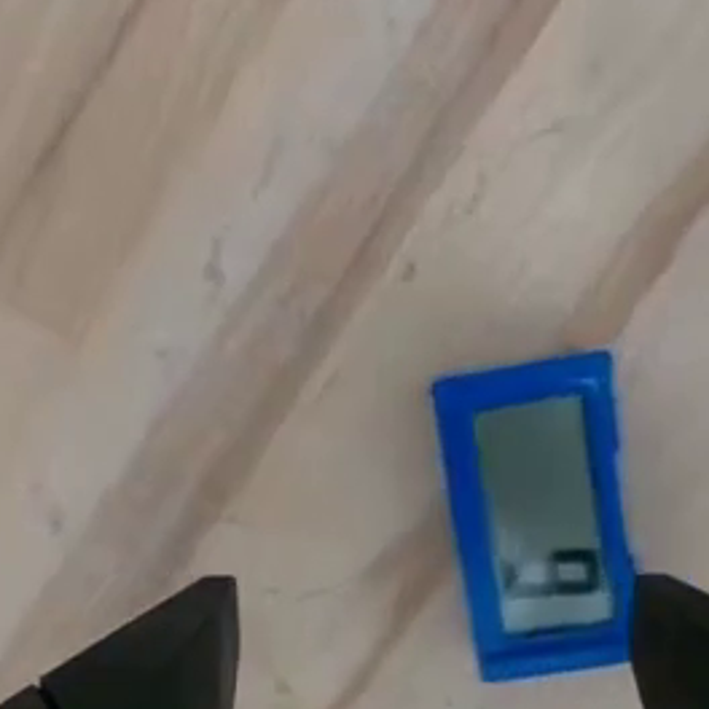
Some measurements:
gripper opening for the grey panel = 2.0 centimeters
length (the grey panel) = 4.5 centimeters
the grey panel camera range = 17.3 centimeters
